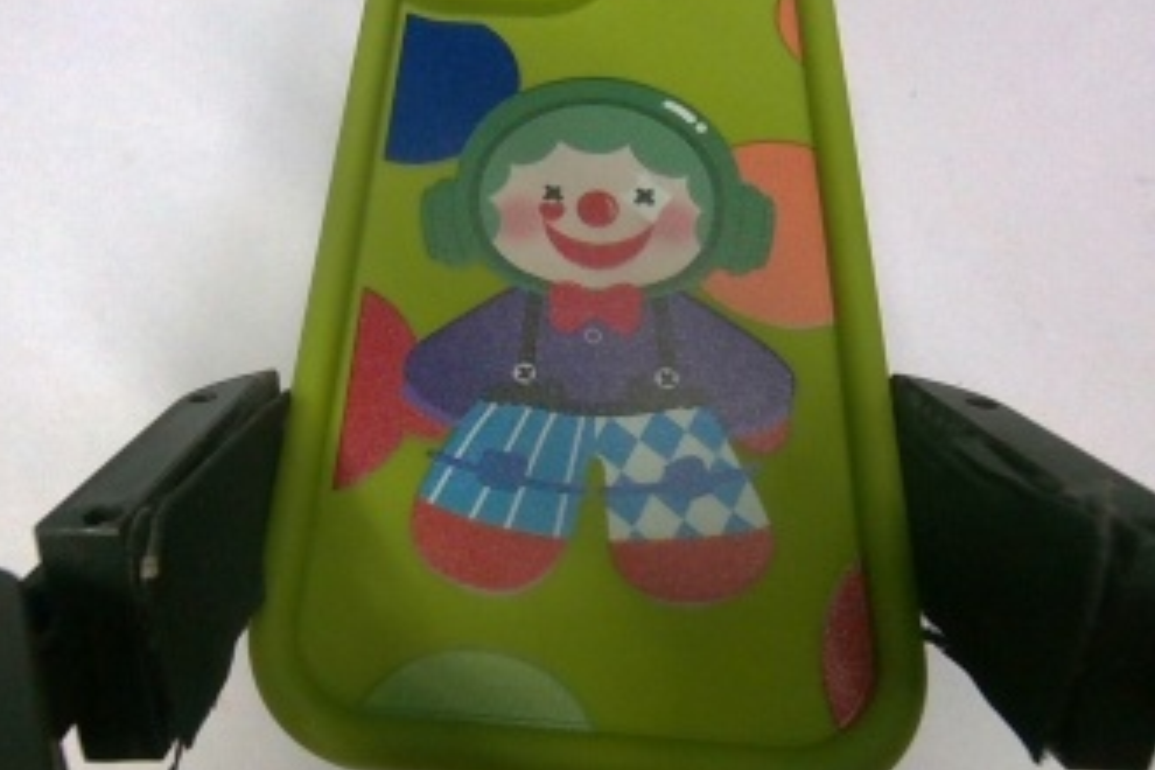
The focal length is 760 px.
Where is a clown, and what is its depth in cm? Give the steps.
Position in the image: (589, 369)
Edges: (438, 329), (766, 348)
Size in pixels = sqrt((766 - 438)**2 + (348 - 329)**2) = 329 px
Physical size ~ 3.8 cm
Depth = focal length * physical size / size in pixels = 760 * 3.8 / 329 = 8.8 cm
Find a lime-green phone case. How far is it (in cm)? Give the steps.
Position in the image: (596, 603)
Edges: (295, 376), (883, 376)
Size in pixels = 883 - 295 = 588 px
Physical size ~ 6.6 cm
Depth = focal length * physical size / size in pixels = 760 * 6.6 / 588 = 8.5 cm
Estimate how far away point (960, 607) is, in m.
0.073
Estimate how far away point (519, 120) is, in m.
0.100
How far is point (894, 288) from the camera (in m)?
0.162
